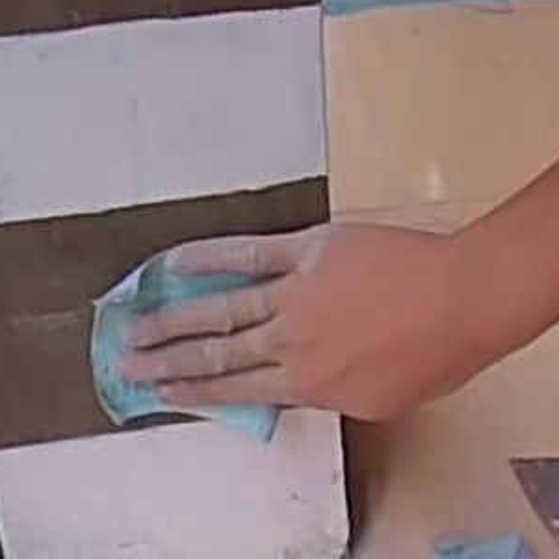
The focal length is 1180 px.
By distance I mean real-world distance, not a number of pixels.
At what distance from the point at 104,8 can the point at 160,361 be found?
0.18 metres

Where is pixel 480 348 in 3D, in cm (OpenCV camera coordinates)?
(8.8, 3.0, 51.6)

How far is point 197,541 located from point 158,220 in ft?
0.70

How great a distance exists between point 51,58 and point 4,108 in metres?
0.03

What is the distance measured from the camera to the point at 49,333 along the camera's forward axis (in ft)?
1.88

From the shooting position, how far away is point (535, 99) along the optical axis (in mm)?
1146

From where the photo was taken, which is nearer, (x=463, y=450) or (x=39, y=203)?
(x=39, y=203)

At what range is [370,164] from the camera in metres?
1.11

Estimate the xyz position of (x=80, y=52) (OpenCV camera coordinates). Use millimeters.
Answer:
(-81, -93, 482)

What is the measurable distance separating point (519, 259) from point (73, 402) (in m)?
0.24

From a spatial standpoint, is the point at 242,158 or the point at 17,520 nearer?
the point at 242,158

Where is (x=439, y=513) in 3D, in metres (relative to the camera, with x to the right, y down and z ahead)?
(0.097, 0.141, 0.720)

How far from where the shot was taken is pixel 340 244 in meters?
0.53

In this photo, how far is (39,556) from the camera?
0.66 meters

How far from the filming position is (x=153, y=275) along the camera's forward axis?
545 mm

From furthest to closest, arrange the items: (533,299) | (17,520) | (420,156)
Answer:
(420,156) > (17,520) > (533,299)

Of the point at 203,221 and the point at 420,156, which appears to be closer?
the point at 203,221

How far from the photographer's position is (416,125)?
112.6cm

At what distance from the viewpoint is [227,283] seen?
55.1 cm

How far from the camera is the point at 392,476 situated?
2.425 feet

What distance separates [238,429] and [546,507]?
0.22 metres

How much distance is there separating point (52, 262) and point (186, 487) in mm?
161

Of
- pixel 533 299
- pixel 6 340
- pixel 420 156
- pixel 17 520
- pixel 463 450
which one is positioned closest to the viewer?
pixel 533 299
